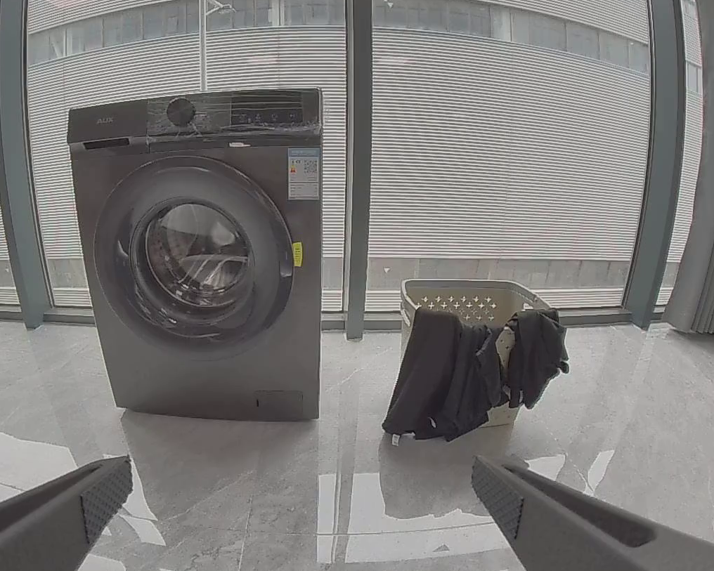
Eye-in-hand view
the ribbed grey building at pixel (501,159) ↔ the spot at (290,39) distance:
94 centimetres.
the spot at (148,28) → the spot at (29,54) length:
60 centimetres.
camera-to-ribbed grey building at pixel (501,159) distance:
142 centimetres.
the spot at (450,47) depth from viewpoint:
123 centimetres.
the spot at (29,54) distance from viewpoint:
100 centimetres.
